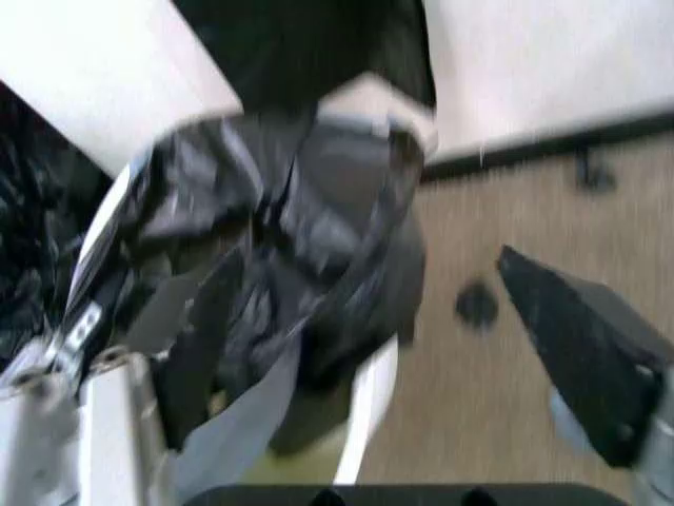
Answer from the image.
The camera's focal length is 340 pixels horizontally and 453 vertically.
**Question:** Can you tell if the point at <494, 191> is more than 100 cm away from the camera?
**Answer:** No

**Question:** Can you tell if the point at <284, 94> is more than 96 cm away from the camera?
**Answer:** No

**Question:** Can you tell if the point at <438, 319> is more than 110 cm away from the camera?
**Answer:** No

**Question:** Can you tell if the point at <454, 179> is more than 29 cm away from the camera?
**Answer:** Yes

**Question:** Can you tell if the point at <595, 472> is more than 20 cm away from the camera?
**Answer:** Yes

